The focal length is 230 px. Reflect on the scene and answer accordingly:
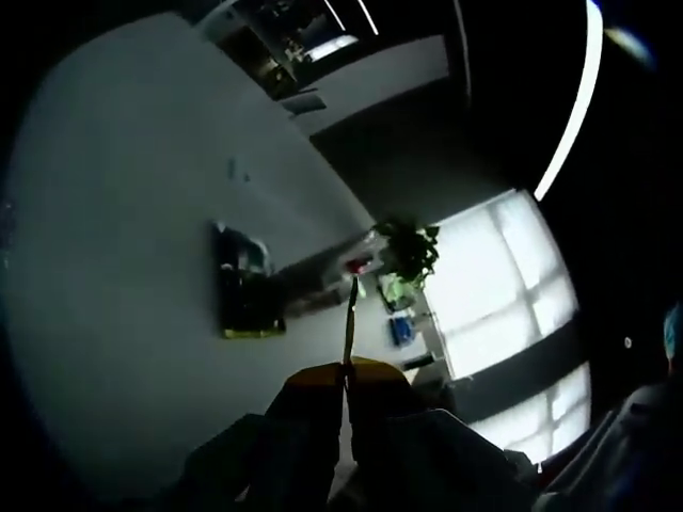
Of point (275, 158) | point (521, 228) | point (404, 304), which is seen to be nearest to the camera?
point (275, 158)

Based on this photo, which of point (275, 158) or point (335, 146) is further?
point (335, 146)

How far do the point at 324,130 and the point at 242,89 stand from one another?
106.86 inches

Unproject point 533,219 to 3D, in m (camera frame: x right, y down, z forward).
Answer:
(2.303, -0.444, 2.049)

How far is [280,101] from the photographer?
124.0 centimetres

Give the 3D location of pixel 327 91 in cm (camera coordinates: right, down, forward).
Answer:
(-21.5, -190.8, 212.7)

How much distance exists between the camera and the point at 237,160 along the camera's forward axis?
37.7 cm

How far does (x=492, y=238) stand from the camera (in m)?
2.242

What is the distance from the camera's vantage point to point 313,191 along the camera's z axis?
28.50 inches

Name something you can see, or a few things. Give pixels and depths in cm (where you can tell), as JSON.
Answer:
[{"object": "sachet", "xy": [350, 320]}, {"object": "green packet", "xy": [252, 306], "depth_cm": 27.8}, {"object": "bright window", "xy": [482, 280]}, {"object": "bottles", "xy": [326, 286], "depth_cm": 31.3}]

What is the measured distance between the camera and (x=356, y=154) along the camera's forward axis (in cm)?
308.9

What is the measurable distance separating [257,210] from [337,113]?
2.698 metres

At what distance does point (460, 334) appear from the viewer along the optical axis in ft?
7.030

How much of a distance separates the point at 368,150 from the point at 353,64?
135.0 centimetres

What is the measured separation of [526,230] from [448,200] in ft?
3.552

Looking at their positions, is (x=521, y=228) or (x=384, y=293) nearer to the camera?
(x=384, y=293)

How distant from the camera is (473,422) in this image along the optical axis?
1.734m

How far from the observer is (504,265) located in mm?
2113
